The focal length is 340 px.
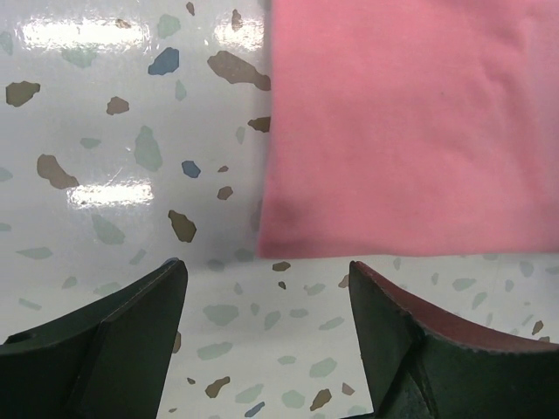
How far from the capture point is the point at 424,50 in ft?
0.556

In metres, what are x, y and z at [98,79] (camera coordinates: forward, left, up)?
(0.148, 0.082, 0.058)

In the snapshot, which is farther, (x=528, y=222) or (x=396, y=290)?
(x=528, y=222)

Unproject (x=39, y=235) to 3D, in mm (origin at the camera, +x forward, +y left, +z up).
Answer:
(165, 120, -11)

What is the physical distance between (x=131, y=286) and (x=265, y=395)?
15.6cm

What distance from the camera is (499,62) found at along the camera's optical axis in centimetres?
17.9

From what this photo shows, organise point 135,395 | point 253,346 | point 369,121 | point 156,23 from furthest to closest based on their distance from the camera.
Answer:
point 253,346, point 369,121, point 156,23, point 135,395

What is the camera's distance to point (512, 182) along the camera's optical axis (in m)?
0.205

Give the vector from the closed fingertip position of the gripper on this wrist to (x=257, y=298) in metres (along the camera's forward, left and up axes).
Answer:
(0.051, 0.008, -0.026)

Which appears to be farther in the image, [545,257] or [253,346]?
[545,257]

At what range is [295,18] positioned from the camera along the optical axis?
0.507 ft

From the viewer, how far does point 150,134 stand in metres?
0.160

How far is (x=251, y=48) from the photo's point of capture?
0.155m

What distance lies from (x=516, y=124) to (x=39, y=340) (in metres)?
0.234

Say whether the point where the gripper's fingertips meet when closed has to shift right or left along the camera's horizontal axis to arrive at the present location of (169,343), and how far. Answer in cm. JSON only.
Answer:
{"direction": "left", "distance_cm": 3.5}

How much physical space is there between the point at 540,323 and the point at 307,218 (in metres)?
0.204

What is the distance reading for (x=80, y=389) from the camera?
2.77 inches

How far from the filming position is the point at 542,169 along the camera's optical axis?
0.677ft

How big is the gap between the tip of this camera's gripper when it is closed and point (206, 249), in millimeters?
49

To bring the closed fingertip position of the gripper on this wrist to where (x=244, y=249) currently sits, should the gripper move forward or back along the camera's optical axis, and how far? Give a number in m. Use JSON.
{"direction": "forward", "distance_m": 0.039}

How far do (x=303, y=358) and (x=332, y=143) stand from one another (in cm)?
13.8

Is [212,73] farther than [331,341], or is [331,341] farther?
[331,341]

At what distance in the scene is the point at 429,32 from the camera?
167mm

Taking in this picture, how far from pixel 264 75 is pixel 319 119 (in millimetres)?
34

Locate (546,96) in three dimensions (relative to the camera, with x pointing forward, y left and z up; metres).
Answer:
(0.191, -0.148, 0.066)

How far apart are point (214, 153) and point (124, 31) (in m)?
0.064

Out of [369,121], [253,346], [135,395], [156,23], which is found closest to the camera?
[135,395]
